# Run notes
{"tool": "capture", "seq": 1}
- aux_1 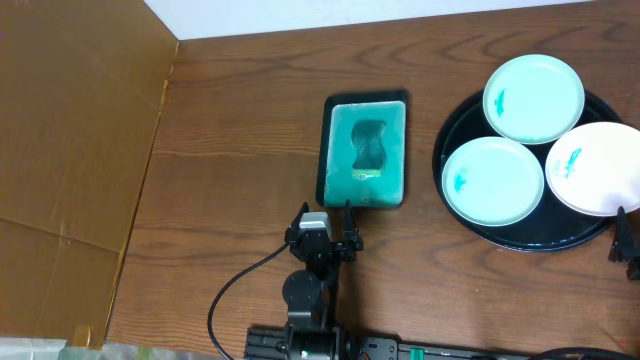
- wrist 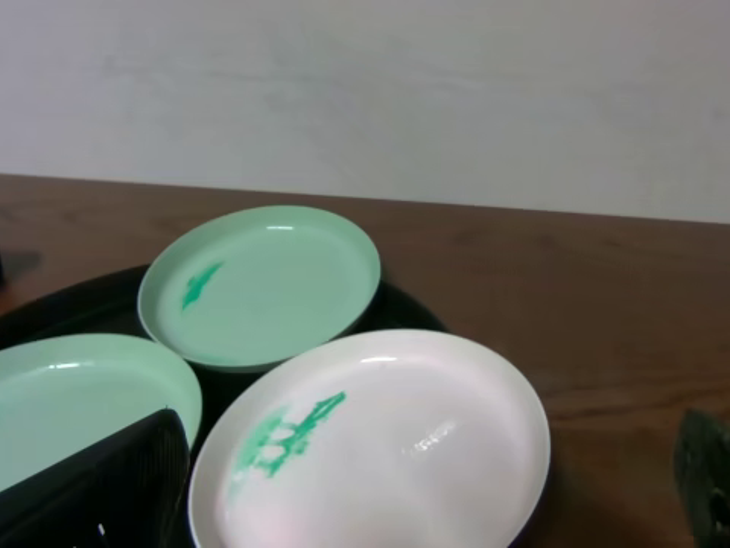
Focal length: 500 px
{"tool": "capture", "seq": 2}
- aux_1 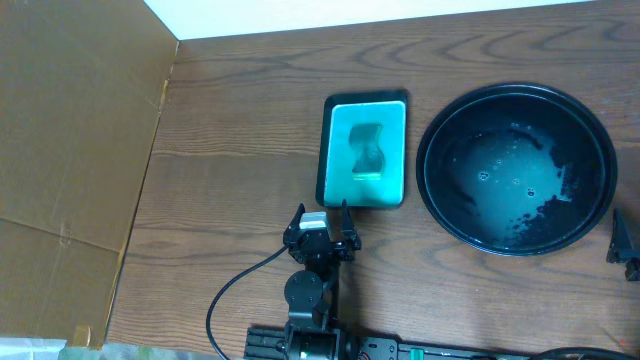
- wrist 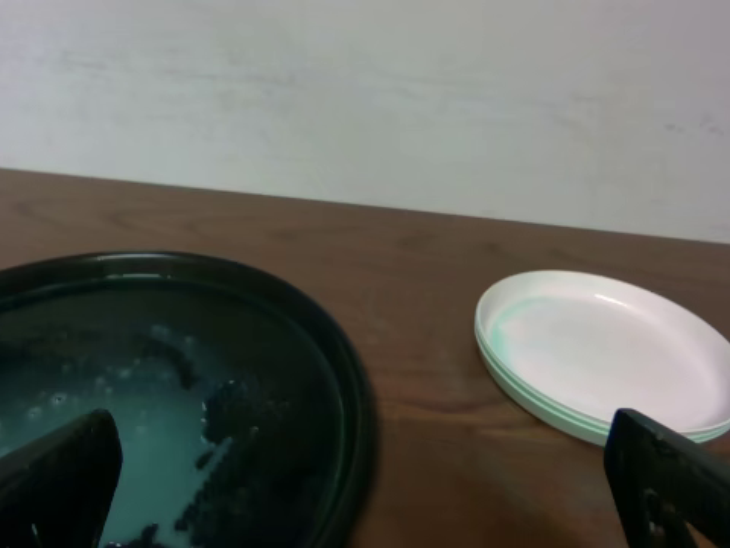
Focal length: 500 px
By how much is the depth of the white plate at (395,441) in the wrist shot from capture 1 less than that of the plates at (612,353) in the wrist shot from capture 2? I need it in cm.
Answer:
10.1 centimeters
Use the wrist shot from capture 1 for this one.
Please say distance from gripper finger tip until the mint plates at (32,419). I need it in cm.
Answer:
31.6 centimeters
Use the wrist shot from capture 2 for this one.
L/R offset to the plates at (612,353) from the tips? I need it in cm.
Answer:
19.9 centimeters right
